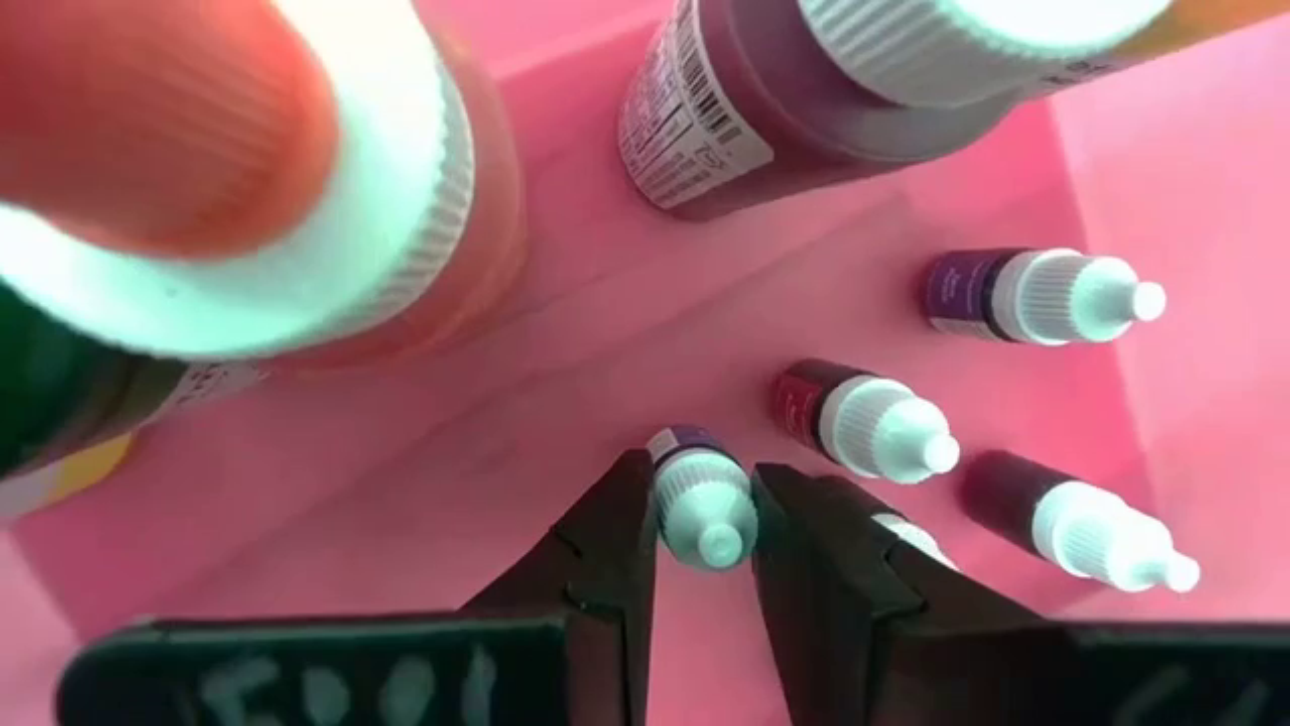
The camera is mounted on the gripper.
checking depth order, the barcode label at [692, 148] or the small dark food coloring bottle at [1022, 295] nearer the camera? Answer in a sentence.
Of the barcode label at [692, 148] and the small dark food coloring bottle at [1022, 295], the camera is closer to the barcode label.

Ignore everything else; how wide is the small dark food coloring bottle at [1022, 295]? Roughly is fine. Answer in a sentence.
Width-wise, the small dark food coloring bottle at [1022, 295] comes in at 17 millimetres.

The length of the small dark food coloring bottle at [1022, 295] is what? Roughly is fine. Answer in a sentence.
The longest measurement of the small dark food coloring bottle at [1022, 295] is around 46 millimetres.

